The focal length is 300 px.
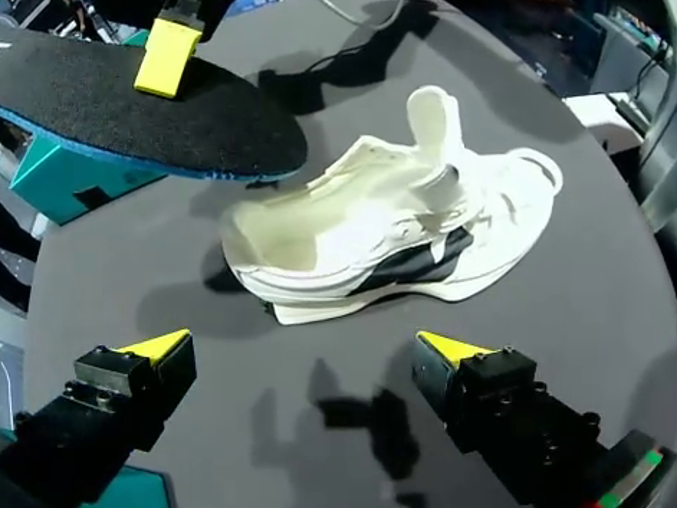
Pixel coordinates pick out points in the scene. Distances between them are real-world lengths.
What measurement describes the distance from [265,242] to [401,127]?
0.806 ft

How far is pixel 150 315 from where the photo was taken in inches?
11.70

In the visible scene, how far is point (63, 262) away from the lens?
1.184 ft

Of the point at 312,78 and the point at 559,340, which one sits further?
the point at 312,78

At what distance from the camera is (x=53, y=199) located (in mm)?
337

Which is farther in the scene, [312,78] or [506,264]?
[312,78]

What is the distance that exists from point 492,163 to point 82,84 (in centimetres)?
26.9

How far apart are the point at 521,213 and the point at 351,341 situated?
0.585 feet

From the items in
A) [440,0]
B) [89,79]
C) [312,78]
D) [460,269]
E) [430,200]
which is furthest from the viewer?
[440,0]

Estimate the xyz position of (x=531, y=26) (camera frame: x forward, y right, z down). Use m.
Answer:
(1.651, 1.718, -1.859)

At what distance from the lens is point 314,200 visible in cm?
22.1

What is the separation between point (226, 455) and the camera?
22.6 centimetres

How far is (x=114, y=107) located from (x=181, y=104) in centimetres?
3.3

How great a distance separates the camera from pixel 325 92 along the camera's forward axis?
0.400 m

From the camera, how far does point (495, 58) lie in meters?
0.386

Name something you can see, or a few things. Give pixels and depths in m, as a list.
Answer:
- shoe (400, 230): 0.172 m
- insole (98, 100): 0.083 m

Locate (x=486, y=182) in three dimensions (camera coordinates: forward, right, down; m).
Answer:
(0.199, 0.109, -0.050)

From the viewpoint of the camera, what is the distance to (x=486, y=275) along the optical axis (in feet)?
0.762
